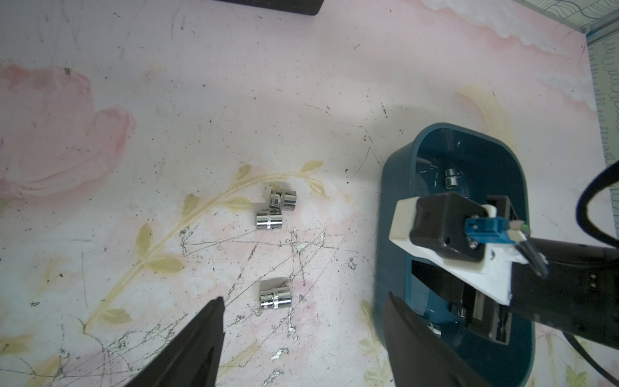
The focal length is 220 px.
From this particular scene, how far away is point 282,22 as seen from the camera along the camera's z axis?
25.7cm

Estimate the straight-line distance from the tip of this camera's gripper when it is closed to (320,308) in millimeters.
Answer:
152

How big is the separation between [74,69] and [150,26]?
0.246ft

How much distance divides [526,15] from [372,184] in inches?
19.07

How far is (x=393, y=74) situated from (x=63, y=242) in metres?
0.388

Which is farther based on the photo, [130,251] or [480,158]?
[480,158]

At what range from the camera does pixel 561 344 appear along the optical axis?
33.8 centimetres

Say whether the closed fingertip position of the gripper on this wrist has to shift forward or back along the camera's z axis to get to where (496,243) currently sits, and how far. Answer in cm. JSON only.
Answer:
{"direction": "forward", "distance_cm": 3.1}

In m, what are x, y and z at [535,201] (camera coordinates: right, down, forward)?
(0.382, 0.021, 0.358)

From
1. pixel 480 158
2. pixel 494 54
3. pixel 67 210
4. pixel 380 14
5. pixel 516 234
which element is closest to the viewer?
pixel 516 234

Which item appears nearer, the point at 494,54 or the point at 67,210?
the point at 67,210

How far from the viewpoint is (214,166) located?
0.215 meters

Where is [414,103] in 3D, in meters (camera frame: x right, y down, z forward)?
(0.154, -0.112, 0.304)

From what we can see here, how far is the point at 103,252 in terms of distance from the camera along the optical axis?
0.594ft

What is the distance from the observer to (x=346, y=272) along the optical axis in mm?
243

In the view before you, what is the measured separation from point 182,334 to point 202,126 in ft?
0.612

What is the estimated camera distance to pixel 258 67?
241mm

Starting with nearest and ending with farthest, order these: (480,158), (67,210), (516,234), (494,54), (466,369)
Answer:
1. (466,369)
2. (516,234)
3. (67,210)
4. (480,158)
5. (494,54)

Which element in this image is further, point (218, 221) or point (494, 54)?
point (494, 54)

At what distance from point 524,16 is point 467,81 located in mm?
230

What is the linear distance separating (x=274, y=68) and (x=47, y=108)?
203mm

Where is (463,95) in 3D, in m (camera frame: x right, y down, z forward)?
(0.246, -0.135, 0.336)

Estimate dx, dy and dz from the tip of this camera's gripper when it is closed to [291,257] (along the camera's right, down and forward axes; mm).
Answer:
(-15, 18, 132)

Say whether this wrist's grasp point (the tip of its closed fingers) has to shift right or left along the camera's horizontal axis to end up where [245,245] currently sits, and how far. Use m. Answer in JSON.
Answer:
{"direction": "left", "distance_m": 0.059}

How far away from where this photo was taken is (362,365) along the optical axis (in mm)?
235

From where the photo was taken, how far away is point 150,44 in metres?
0.211

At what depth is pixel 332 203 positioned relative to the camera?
0.248 metres
